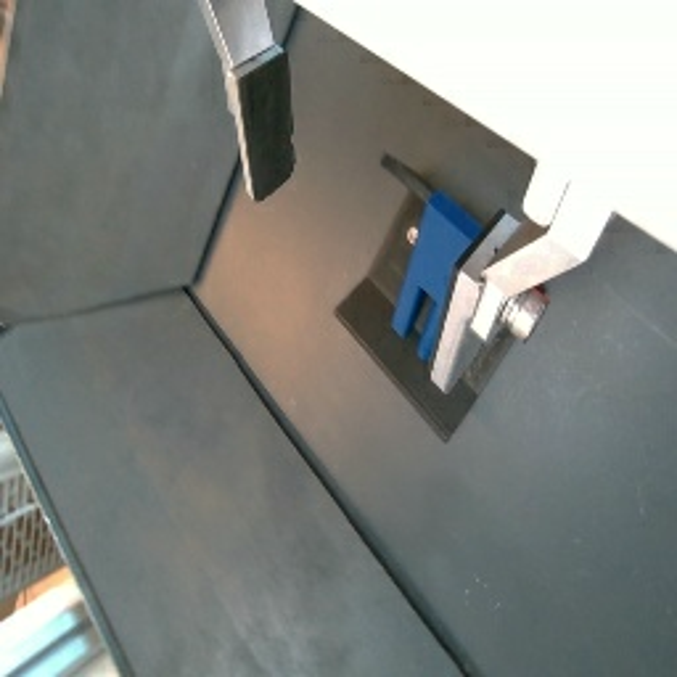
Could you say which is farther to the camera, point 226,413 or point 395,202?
point 226,413

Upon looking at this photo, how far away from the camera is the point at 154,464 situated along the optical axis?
40.5 centimetres

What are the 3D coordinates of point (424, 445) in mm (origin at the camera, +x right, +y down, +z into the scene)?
(80, 69, 353)

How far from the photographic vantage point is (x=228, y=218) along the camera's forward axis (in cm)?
44.1

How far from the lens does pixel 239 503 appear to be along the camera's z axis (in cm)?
39.1

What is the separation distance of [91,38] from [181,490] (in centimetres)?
32.0

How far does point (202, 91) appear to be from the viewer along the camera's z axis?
0.391 meters

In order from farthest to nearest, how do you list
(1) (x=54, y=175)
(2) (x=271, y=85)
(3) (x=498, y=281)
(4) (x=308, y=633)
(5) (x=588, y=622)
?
(1) (x=54, y=175) → (4) (x=308, y=633) → (5) (x=588, y=622) → (2) (x=271, y=85) → (3) (x=498, y=281)

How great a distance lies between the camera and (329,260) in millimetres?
385

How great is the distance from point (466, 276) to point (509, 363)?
0.243 metres

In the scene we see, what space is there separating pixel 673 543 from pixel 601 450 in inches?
2.30

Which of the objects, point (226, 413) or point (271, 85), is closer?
point (271, 85)

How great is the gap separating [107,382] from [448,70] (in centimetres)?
45.4

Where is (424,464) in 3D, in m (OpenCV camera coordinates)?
(0.081, 0.081, 0.355)

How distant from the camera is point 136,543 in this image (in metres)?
0.379

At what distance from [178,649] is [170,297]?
27.2cm

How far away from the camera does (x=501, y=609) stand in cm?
33.2

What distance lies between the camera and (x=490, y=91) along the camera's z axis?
65 millimetres

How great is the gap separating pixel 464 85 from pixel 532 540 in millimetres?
318

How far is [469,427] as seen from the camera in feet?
1.092

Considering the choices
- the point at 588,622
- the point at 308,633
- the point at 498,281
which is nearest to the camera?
the point at 498,281

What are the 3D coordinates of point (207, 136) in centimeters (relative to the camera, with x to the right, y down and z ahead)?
(-12.2, -15.0, 40.7)

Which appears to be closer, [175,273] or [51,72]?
[51,72]
